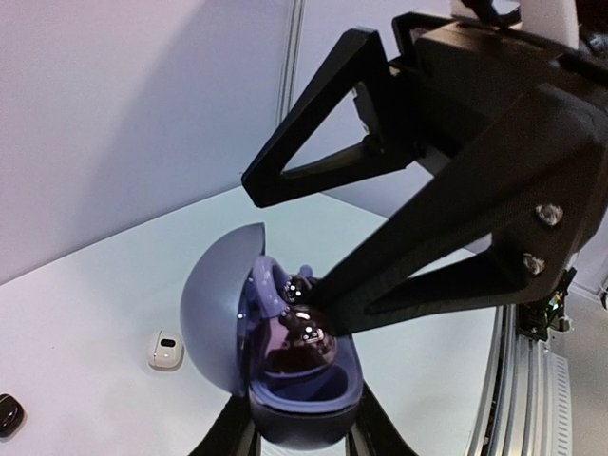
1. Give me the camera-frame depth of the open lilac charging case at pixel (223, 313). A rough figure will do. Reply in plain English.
The open lilac charging case at pixel (223, 313) is at a depth of 73 mm.
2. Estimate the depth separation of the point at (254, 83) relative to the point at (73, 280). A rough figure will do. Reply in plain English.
In this image, the point at (254, 83) is behind the point at (73, 280) by roughly 348 mm.
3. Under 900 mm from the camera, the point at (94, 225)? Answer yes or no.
yes
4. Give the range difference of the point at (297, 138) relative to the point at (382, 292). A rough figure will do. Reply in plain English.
The depth gap between the point at (382, 292) and the farther point at (297, 138) is 47 mm.
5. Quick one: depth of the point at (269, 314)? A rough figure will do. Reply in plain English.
The point at (269, 314) is at a depth of 69 mm.
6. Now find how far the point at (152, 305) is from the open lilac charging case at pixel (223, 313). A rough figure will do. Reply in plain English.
The vector from the open lilac charging case at pixel (223, 313) to the point at (152, 305) has a length of 432 mm.
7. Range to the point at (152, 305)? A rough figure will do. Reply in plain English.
The point at (152, 305) sits 440 mm from the camera.
